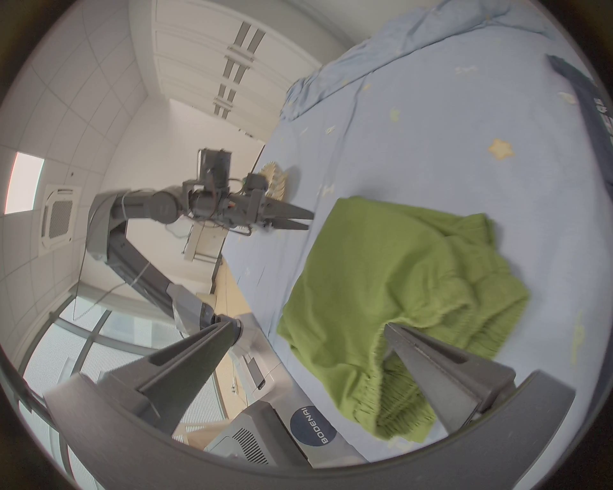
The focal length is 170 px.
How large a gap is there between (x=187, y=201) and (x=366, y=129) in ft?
1.33

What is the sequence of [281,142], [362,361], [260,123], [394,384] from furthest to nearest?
[260,123] > [281,142] > [362,361] > [394,384]

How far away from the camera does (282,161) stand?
697mm

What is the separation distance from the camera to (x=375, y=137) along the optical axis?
300 mm

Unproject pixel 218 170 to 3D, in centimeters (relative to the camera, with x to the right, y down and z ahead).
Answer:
(-13.7, -11.8, 22.9)

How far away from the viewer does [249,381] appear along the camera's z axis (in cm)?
34.2

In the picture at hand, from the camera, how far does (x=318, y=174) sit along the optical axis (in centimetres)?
42.8

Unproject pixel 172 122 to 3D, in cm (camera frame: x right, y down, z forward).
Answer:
(-238.4, -219.2, 200.8)

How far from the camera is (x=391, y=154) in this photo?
258mm

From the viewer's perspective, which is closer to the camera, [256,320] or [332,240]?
[332,240]

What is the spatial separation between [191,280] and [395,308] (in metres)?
4.13

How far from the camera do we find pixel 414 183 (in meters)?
0.21

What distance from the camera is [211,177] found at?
8.90 inches

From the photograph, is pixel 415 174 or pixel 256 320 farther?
pixel 256 320

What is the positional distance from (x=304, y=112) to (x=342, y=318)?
94.6 cm

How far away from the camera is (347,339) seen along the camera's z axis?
0.20m

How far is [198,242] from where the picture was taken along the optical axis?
10.183ft

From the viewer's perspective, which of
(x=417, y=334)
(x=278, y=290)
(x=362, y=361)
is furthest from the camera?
(x=278, y=290)

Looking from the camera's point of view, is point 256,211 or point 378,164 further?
point 378,164

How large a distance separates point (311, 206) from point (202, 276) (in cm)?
381.8

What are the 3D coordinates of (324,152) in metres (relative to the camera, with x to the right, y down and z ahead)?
(0.056, -0.266, 0.437)

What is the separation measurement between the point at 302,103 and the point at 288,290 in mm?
931

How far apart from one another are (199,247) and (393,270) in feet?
12.39
